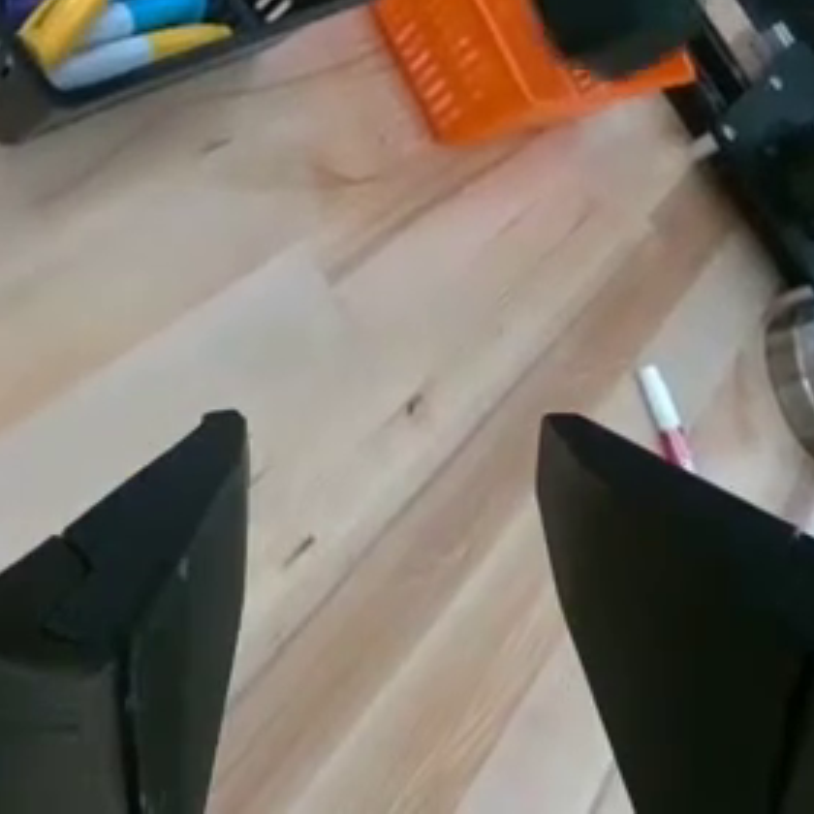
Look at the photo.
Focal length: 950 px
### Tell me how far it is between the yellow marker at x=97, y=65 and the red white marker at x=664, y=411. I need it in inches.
Around 11.5 inches.

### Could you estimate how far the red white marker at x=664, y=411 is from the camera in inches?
Estimated at 16.9 inches.

